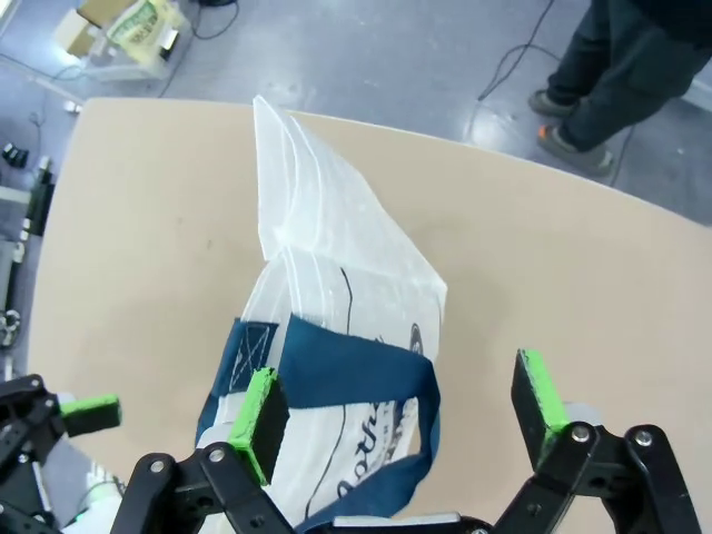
Input: Please report how much more distance separates the camera from the spot at (473,43) than from the spot at (680,272). [centimetres] Format: JSON
Output: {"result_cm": 91}
Input: Is the camera closer to the spot at (363,25) than to the spot at (141,219)? Format: JSON
Output: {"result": false}
Input: Which is the more faraway one, the spot at (104,286) or the spot at (273,67)? Format: JSON
Output: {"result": "spot at (273,67)"}
